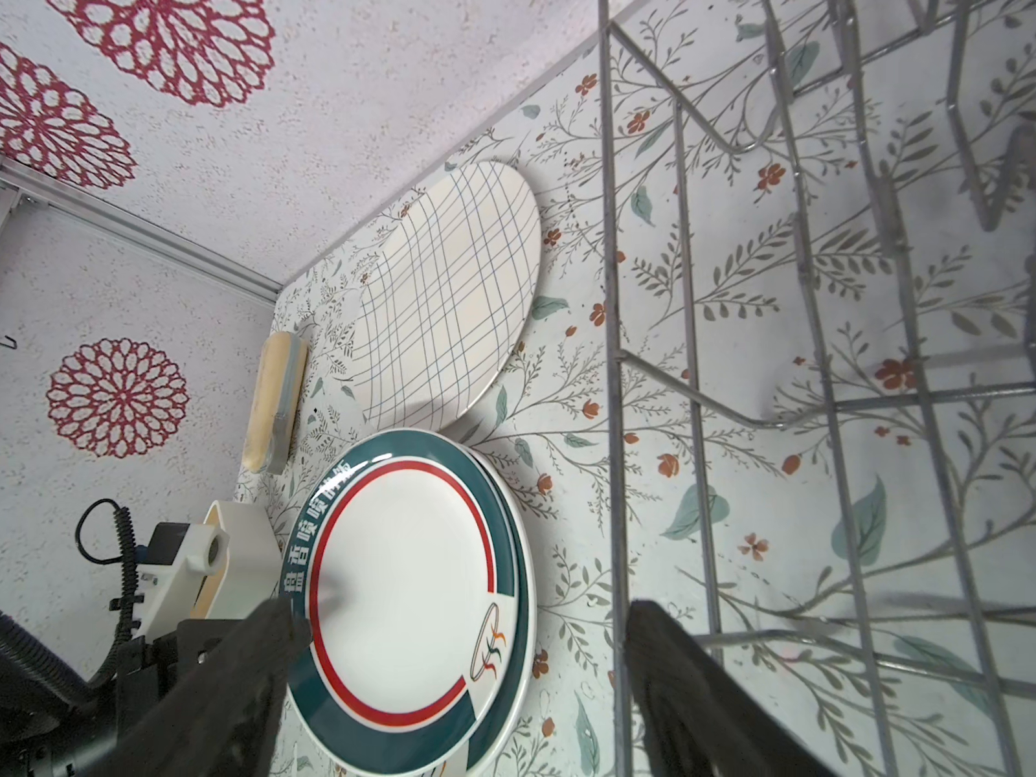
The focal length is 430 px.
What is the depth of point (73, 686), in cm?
24.5
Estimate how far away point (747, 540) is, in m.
0.208
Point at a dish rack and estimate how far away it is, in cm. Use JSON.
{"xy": [831, 407], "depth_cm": 17.7}
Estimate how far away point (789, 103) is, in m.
0.250
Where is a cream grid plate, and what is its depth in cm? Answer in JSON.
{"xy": [449, 302], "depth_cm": 40.9}
